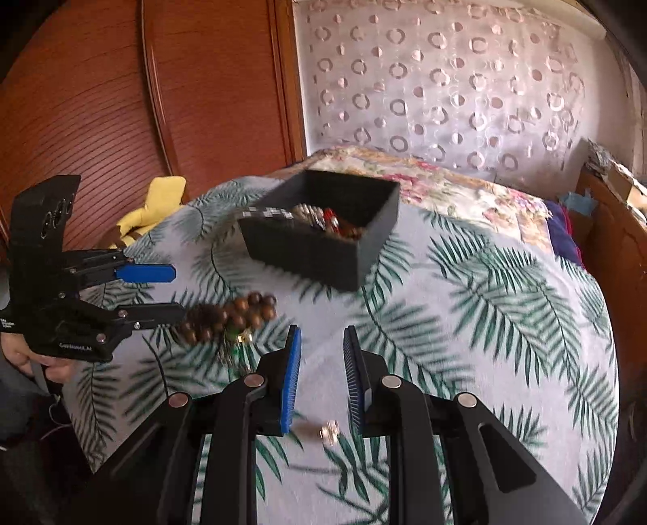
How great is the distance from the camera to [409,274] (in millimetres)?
230

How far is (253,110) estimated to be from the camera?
0.98 m

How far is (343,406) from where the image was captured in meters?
0.15

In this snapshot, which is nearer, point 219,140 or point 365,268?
point 365,268

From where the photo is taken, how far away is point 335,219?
0.23 metres

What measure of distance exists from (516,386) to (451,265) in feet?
0.46

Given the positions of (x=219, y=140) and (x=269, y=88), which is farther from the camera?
(x=269, y=88)

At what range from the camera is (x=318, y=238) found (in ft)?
0.64

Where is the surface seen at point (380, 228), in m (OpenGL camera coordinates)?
(0.052, 0.040, -0.220)

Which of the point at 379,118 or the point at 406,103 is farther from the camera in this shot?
the point at 379,118

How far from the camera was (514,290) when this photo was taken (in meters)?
0.20

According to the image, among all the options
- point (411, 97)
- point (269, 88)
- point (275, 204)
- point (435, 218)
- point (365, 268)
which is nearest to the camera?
point (365, 268)

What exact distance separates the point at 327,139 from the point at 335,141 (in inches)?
3.34

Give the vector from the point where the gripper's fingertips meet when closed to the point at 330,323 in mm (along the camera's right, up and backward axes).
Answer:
(5, -5, -69)

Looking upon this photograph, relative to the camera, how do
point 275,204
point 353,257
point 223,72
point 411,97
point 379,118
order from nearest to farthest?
point 353,257, point 275,204, point 223,72, point 411,97, point 379,118

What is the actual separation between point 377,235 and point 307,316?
9.6 cm

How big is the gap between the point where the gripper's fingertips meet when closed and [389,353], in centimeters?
6.9

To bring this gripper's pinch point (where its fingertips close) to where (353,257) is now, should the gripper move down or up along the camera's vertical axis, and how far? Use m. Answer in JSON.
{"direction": "up", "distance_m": 0.048}

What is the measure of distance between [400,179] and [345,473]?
117.9 centimetres

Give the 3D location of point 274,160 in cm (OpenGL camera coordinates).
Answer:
(-26.3, 61.4, -124.5)

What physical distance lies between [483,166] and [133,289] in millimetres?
2153

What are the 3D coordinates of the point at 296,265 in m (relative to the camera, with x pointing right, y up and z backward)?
(-0.025, 0.006, -0.233)

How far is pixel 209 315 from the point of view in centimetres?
19.2

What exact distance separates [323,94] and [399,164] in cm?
122.7

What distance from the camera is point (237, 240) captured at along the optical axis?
0.30m

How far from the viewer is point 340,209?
0.30 meters

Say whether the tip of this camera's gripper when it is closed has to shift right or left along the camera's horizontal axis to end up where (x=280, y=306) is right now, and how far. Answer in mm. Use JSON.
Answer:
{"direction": "left", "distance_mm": 38}
